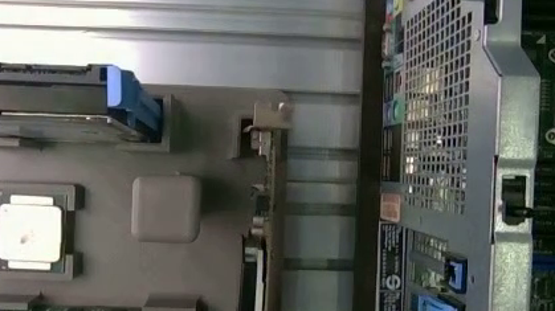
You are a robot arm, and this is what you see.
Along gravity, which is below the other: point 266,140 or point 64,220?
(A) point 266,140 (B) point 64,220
B
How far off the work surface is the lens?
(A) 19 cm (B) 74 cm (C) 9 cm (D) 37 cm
D
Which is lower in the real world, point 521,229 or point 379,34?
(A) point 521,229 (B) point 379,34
B
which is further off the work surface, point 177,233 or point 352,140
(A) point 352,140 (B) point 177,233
B
